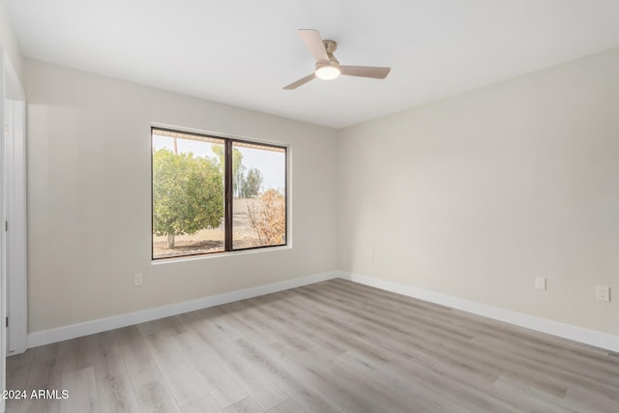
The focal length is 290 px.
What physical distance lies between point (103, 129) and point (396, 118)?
3462 millimetres

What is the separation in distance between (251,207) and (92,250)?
6.11 feet

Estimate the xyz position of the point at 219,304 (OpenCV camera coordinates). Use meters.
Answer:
(-1.10, 1.19, 3.58)

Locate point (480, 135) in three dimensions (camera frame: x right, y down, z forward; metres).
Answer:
(1.89, -0.78, 3.25)

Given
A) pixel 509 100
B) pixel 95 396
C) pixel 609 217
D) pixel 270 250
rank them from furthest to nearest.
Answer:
pixel 270 250 > pixel 509 100 > pixel 609 217 > pixel 95 396

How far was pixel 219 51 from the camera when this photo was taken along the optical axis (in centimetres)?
247

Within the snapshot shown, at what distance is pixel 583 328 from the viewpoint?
259 centimetres

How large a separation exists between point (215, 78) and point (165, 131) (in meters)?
0.89

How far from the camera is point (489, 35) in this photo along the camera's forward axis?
222 cm

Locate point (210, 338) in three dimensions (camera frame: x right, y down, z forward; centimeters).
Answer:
(-91, 121, 270)

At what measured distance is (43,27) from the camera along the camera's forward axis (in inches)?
83.6

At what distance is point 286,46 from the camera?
2395 millimetres

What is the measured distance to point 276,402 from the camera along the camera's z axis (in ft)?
5.98

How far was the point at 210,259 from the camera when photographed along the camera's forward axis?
11.7 ft

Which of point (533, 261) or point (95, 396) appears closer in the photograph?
point (95, 396)

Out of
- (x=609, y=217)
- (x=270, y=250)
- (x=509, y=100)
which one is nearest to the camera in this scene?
(x=609, y=217)

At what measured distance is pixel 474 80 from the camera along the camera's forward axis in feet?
9.96

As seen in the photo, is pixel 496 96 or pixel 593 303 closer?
pixel 593 303

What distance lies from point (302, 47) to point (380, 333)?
264 cm

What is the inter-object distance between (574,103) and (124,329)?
186 inches

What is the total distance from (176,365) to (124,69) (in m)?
2.65

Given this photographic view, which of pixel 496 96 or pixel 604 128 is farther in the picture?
pixel 496 96

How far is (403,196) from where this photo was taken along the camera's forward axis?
157 inches
